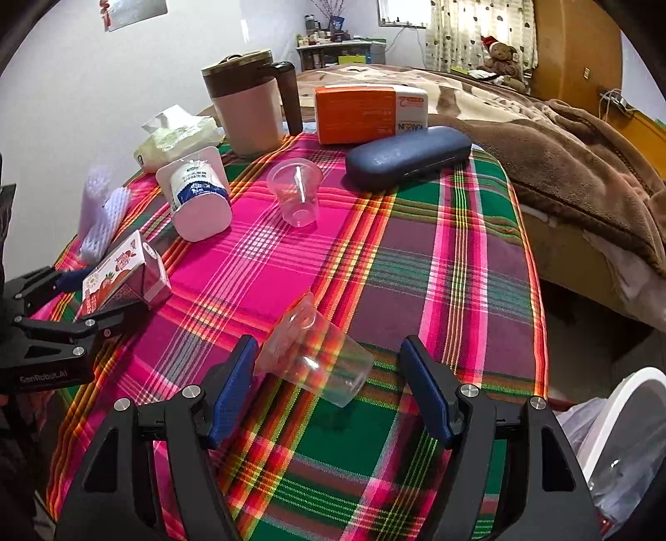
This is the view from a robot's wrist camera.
Does the point at <122, 172> sit beyond the 2000 mm mark from the camera?
[1] No [2] Yes
1

Does the point at <321, 129> sit beyond the 460 mm mark from the camera?
[1] No [2] Yes
1

Does the point at <436, 69> sit beyond the 800 mm mark from the camera?
[1] Yes [2] No
1

Does the point at <386, 270> sit beyond the 300 mm mark from the camera?
[1] Yes [2] No
2

